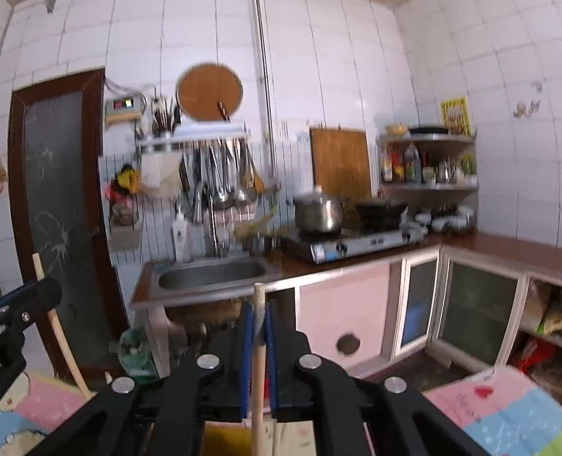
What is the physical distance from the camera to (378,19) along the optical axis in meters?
1.768

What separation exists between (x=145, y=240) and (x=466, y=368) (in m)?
1.939

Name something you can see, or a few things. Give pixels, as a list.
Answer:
- pastel cartoon cloth [516,417]
- upright wooden chopstick [258,412]

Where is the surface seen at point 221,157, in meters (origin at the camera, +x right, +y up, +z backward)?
(-0.305, 0.367, -1.385)

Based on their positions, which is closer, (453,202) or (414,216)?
(453,202)

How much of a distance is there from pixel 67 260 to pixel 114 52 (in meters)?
1.223

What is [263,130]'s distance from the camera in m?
1.497

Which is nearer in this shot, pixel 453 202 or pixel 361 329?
pixel 361 329

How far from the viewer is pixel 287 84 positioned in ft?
5.007

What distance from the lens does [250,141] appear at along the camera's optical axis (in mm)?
1475

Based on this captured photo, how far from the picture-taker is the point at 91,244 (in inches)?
48.56

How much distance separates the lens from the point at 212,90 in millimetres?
1353

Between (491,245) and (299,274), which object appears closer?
(299,274)

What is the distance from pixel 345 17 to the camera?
64.75 inches

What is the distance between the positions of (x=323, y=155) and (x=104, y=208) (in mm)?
1298

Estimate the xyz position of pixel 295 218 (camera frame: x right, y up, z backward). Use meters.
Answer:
(0.071, 0.047, -1.350)

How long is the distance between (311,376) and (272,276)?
100.0 cm

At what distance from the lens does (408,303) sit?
132.2 centimetres
